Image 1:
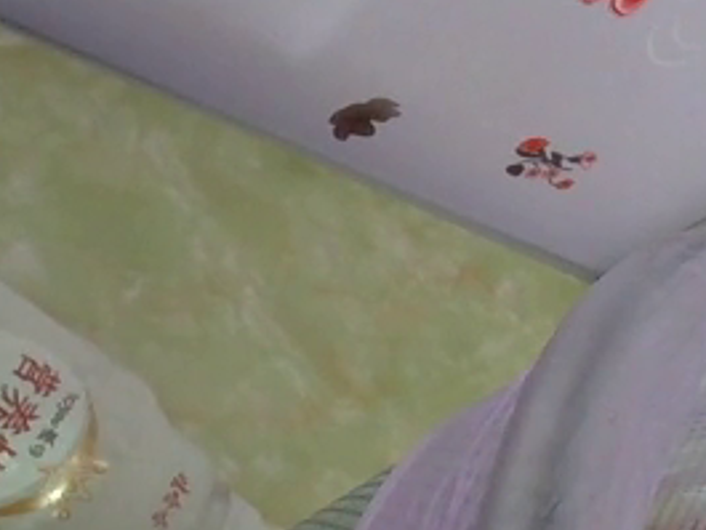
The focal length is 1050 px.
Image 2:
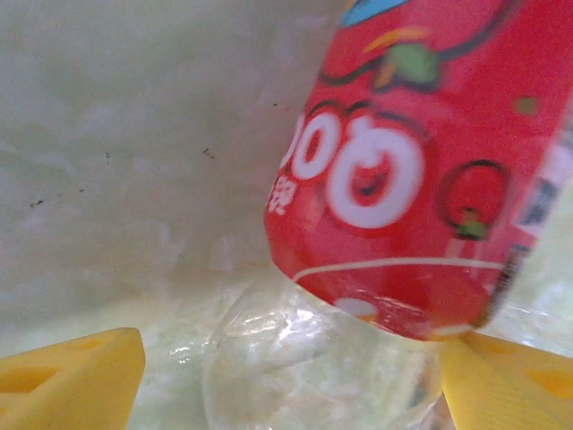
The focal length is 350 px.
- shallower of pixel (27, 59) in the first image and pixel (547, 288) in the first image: pixel (27, 59) in the first image
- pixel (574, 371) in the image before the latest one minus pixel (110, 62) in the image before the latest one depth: -41.3 centimeters
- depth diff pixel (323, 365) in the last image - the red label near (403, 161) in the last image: 6.4 centimeters
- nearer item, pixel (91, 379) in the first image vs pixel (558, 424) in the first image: pixel (558, 424) in the first image
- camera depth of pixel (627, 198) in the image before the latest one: 72.3 centimeters
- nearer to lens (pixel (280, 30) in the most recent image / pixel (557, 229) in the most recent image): pixel (280, 30) in the most recent image
